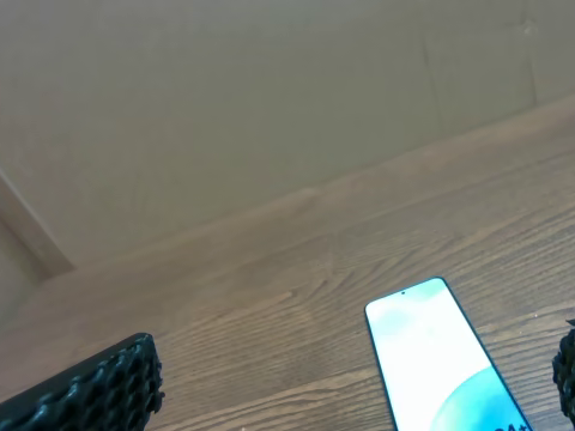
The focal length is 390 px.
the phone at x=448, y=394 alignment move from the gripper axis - Right 6.5 centimeters, then down 13.9 centimeters.
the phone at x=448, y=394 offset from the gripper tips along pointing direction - 10.1 centimeters.
